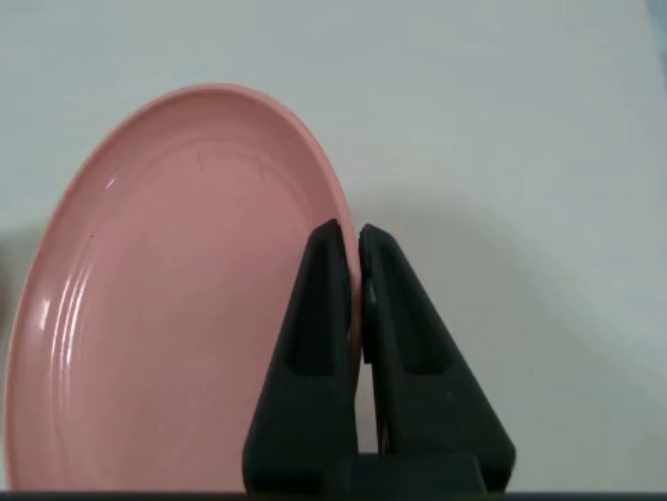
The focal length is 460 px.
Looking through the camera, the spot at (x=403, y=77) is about 315 millimeters away.
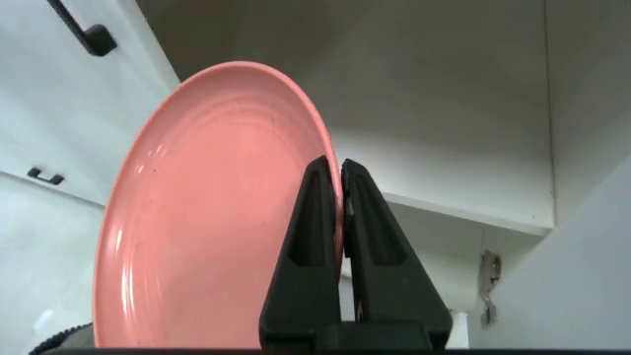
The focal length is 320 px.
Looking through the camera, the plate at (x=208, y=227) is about 163 millimeters away.
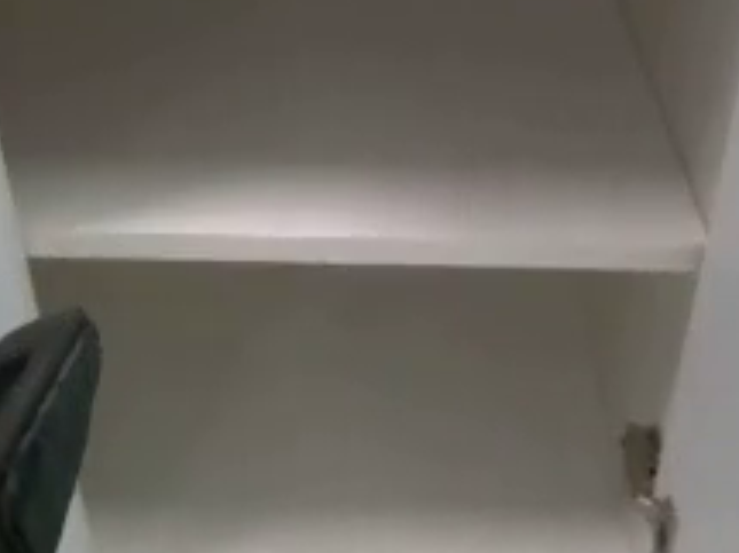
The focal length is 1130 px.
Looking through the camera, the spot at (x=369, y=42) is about 809 millimeters away.
